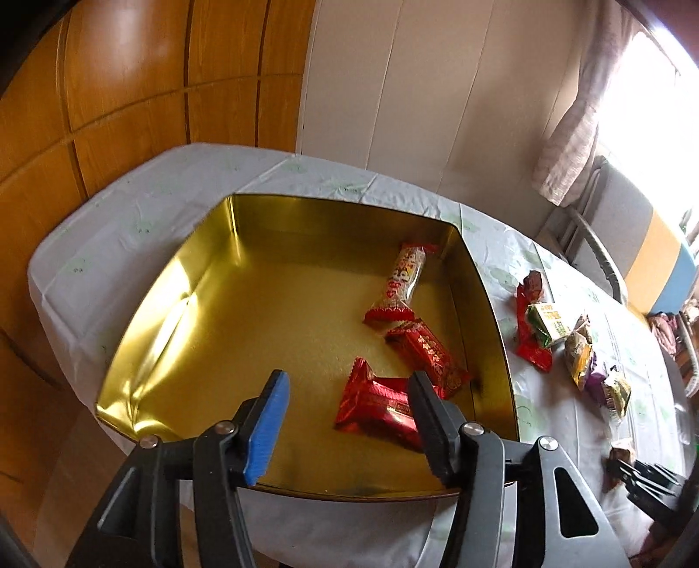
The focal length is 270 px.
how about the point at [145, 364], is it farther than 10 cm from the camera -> yes
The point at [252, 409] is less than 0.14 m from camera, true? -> yes
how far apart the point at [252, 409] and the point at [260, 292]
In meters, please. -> About 0.180 m, straight-line.
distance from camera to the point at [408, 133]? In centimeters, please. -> Approximately 107.0 cm.
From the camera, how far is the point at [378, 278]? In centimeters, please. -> The point at [378, 278] sits about 27.9 cm away.
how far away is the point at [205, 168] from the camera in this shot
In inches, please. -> I'd say 16.7 in.
